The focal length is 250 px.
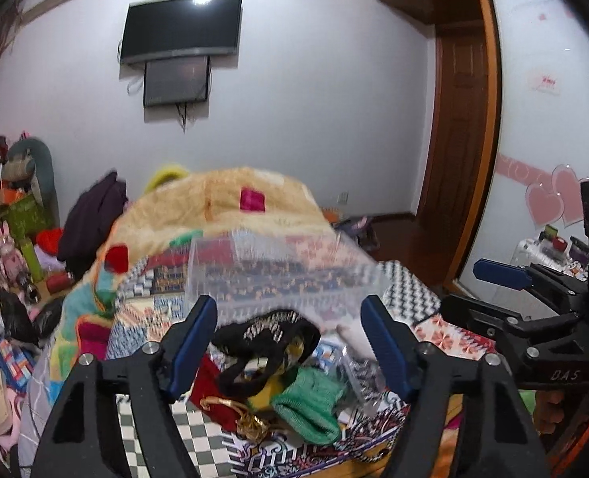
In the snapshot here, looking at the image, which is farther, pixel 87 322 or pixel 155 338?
pixel 87 322

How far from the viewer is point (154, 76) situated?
0.99 meters

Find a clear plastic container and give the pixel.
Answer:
(273, 273)

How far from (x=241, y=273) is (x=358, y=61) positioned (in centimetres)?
179.3

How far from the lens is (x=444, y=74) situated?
1493mm

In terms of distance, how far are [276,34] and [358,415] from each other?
1.79 m

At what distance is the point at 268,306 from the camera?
252mm

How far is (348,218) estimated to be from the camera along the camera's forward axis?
159.5cm

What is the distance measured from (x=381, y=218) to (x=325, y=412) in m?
2.20

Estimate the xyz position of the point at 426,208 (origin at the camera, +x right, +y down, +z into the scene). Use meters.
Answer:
(1.262, -0.283, 2.083)

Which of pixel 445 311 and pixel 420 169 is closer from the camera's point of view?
pixel 445 311

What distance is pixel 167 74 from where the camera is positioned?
1.02 m

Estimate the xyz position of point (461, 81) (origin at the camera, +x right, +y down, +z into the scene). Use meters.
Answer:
(1.397, -1.299, 1.349)

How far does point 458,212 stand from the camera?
1684mm

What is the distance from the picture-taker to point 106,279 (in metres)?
0.49

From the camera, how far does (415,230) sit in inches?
83.27

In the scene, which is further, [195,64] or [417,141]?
[417,141]

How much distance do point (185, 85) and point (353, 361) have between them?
1.49 metres
